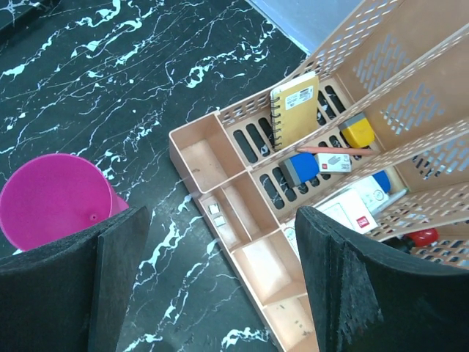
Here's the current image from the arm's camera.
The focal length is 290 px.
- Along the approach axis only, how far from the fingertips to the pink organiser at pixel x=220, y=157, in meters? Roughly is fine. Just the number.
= 0.20
